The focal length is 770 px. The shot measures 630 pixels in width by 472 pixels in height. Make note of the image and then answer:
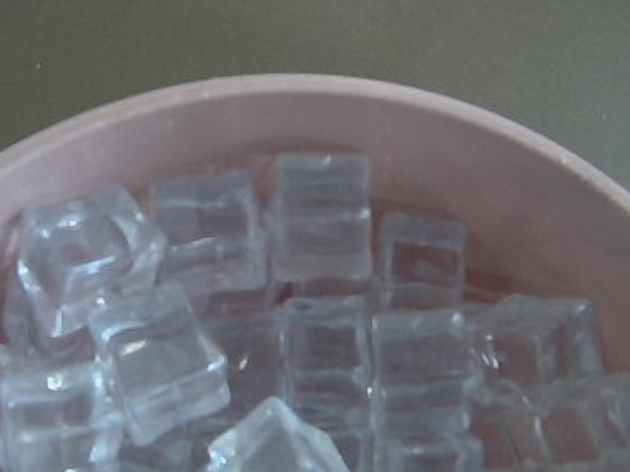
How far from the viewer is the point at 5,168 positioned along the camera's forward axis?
0.417ft

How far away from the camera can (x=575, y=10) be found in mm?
268

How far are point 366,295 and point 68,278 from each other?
6.8cm

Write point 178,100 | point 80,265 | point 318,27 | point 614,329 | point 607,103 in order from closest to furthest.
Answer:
point 178,100
point 80,265
point 614,329
point 318,27
point 607,103

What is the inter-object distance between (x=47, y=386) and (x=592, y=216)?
117 millimetres

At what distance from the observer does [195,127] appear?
0.15 metres

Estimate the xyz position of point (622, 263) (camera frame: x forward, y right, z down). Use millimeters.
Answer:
(164, 63, 5)

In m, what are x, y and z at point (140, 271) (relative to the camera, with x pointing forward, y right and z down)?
(0.163, -0.038, 0.008)

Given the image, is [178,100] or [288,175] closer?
[178,100]

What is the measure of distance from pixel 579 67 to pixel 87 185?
0.18 meters

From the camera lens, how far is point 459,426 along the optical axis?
182mm

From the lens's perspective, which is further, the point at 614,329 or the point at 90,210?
the point at 614,329

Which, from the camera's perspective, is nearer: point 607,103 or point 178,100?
point 178,100

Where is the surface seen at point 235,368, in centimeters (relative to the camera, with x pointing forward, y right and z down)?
(17.6, -1.8, 3.0)

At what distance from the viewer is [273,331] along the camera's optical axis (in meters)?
0.18

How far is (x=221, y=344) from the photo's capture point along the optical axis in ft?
0.57

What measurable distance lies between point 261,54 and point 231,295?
9.7 cm

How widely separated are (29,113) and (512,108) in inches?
6.11

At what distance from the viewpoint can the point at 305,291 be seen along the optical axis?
17.9cm

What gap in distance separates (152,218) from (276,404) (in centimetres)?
4.8

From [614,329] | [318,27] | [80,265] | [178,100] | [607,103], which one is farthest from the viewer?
[607,103]

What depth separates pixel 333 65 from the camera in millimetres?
247

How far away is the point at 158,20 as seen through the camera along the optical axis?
0.23 m
